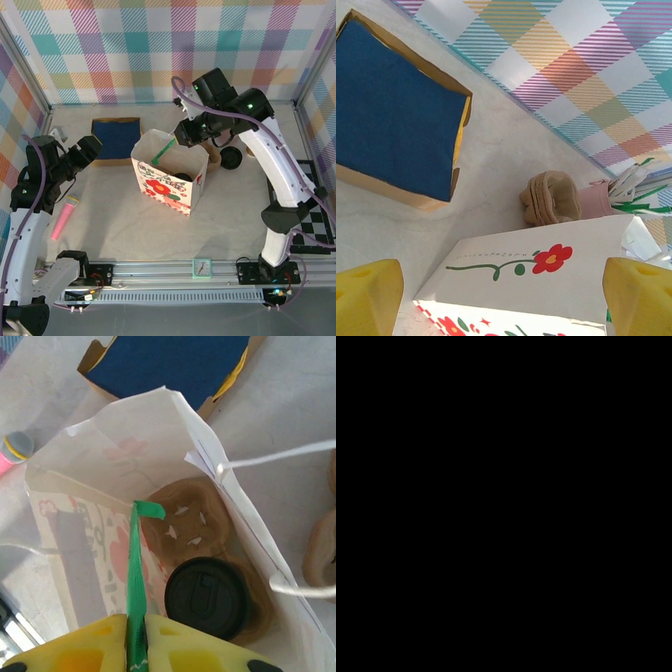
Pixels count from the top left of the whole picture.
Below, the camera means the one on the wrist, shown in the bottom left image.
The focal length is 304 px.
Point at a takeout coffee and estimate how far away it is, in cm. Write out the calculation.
Position in the image: (207, 596)
Edges: (169, 577), (253, 611)
Apparent span = √((253 − 169)² + (611 − 577)²) = 91 px
Physical span ≈ 8.9 cm
Distance = focal length × physical span / apparent span = 304 × 8.9 / 91 = 29.7 cm
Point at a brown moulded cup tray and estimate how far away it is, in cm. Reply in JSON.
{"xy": [184, 522], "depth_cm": 43.8}
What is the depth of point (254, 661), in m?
0.062
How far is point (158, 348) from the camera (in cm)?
45.8
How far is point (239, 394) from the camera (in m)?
0.444
